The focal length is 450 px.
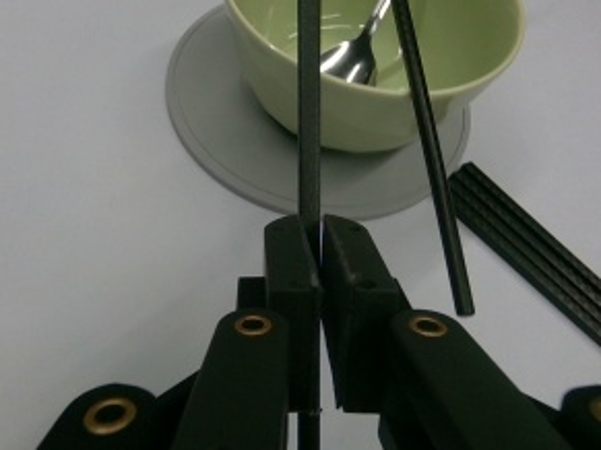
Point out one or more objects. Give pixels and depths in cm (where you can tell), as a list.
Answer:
- held chopstick (308,100)
- black strips (575,285): 20.2 cm
- spoon (348,58): 20.1 cm
- green bowl (455,38): 21.6 cm

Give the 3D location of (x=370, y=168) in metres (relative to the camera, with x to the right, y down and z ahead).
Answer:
(0.033, -0.027, 0.214)

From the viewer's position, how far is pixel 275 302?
76mm

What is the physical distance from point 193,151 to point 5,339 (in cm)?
10.7

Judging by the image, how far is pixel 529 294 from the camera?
201mm

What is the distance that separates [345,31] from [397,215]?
10.4 centimetres

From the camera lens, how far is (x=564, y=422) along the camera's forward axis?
59 millimetres

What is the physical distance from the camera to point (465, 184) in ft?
0.72

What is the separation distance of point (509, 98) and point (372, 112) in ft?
0.45

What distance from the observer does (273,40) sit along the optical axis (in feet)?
0.73

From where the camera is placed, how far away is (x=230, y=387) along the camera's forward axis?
5.7cm

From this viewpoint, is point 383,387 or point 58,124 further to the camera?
point 58,124

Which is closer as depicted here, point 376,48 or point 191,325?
point 191,325

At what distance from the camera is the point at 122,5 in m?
0.25

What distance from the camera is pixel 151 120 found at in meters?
0.21

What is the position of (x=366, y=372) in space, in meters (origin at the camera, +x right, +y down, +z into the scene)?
(0.011, 0.026, 0.079)

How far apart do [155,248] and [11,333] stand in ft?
0.20

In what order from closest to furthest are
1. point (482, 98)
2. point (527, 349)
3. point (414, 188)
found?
point (527, 349) → point (414, 188) → point (482, 98)
